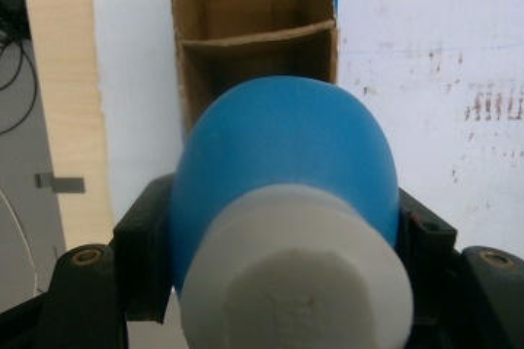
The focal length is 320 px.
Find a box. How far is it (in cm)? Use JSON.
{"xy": [245, 39], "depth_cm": 20.6}
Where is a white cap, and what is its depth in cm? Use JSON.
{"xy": [297, 285], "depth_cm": 5.2}
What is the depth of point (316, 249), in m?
0.052
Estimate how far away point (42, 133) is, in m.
1.030
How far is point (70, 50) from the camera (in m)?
0.373
